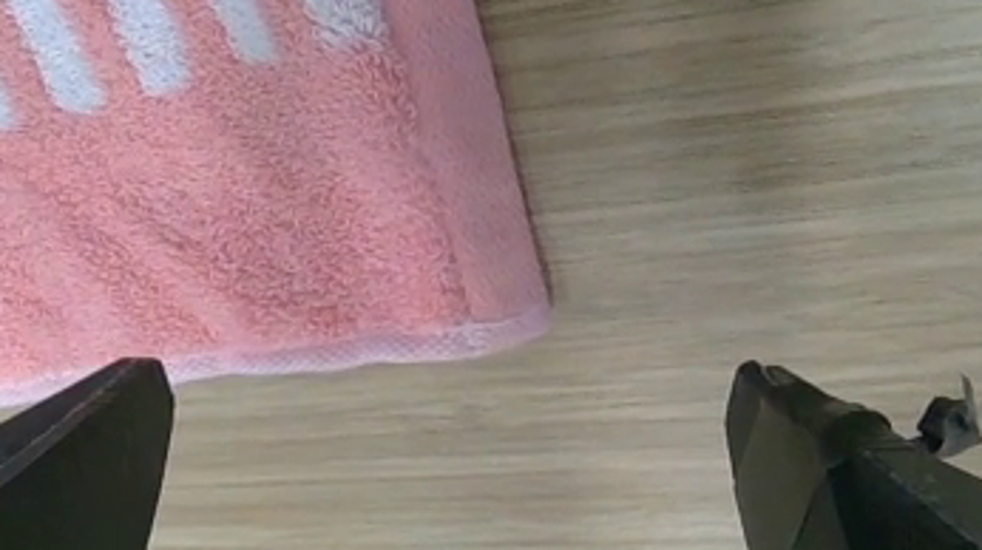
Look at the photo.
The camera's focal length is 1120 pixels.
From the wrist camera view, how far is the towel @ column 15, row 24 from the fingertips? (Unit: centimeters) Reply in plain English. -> Around 9.7 cm, I'd say.
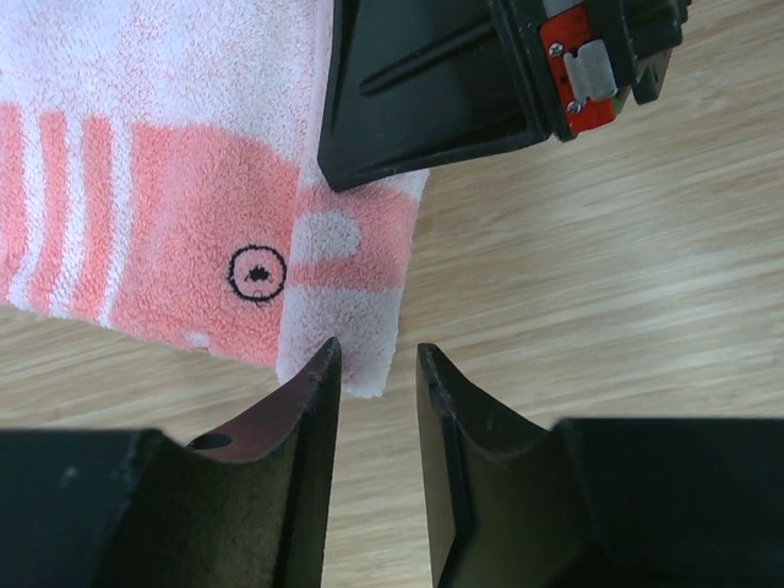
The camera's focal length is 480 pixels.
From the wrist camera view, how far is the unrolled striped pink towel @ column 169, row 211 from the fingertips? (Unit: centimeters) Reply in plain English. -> Around 9.0 cm, I'd say.
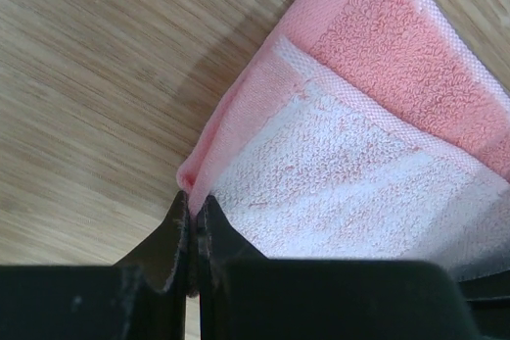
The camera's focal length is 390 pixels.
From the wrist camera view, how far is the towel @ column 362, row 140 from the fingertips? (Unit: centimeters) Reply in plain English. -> Around 6.8 cm, I'd say.
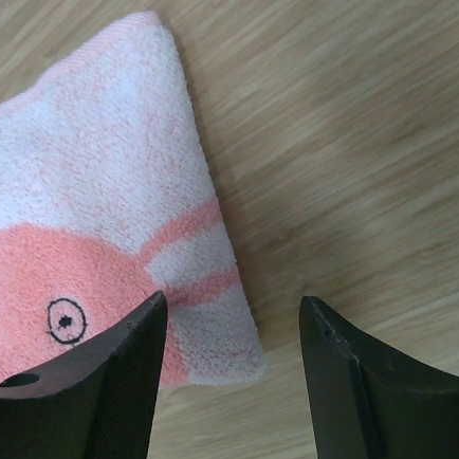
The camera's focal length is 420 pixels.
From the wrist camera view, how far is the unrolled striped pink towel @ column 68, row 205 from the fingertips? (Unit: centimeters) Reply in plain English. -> Around 7.8 cm, I'd say.
